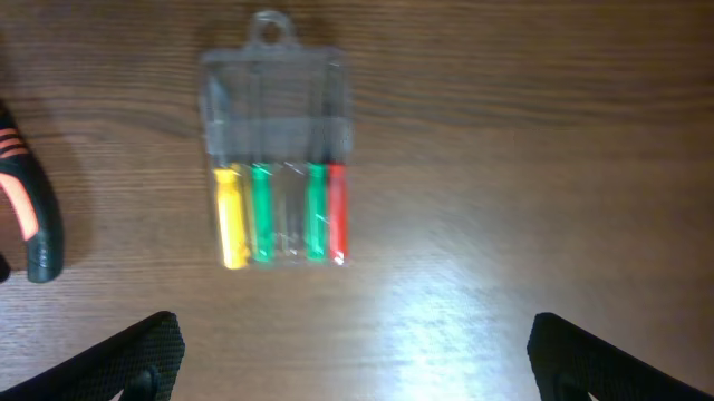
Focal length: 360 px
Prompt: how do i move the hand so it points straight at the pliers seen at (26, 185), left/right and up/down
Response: left: 16.5 cm, up: 0.3 cm

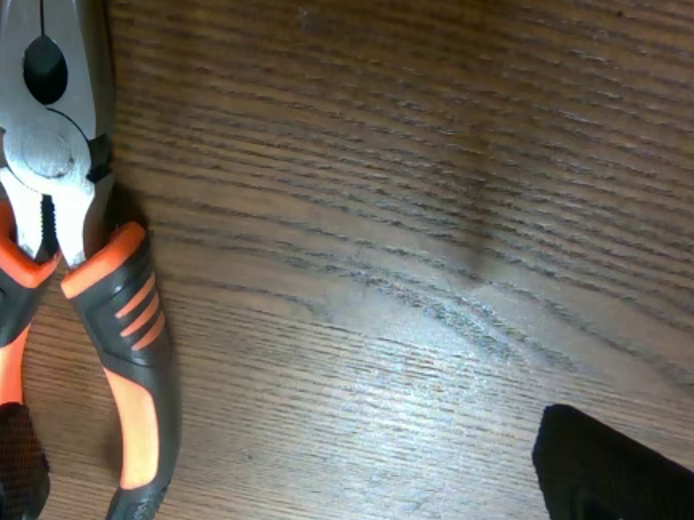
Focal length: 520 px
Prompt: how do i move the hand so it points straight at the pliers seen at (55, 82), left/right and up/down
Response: left: 4.0 cm, up: 5.9 cm

